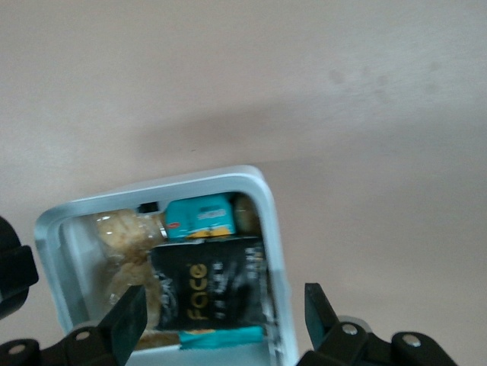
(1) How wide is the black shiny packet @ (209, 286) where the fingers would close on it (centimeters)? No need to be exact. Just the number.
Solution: 7
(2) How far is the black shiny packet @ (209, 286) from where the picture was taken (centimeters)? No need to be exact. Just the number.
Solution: 19
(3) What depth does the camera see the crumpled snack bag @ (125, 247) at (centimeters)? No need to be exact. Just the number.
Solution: 22
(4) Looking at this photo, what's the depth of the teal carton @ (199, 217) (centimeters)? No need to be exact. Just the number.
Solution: 21
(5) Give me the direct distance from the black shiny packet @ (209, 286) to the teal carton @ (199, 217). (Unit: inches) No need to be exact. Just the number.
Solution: 2
